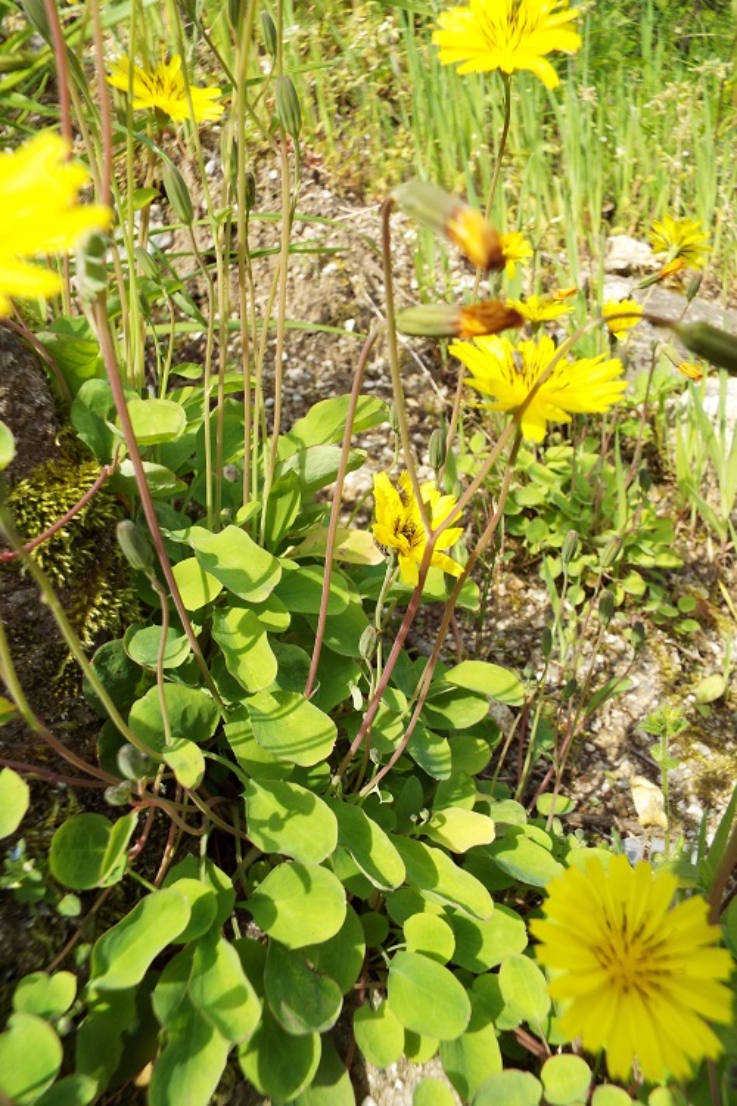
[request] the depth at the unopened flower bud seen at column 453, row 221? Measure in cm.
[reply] approx. 13.4 cm
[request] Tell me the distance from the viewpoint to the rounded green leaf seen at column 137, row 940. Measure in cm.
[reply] approx. 16.7 cm
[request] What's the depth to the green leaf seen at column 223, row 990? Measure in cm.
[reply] approx. 16.6 cm
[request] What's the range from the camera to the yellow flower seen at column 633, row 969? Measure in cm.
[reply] approx. 14.7 cm
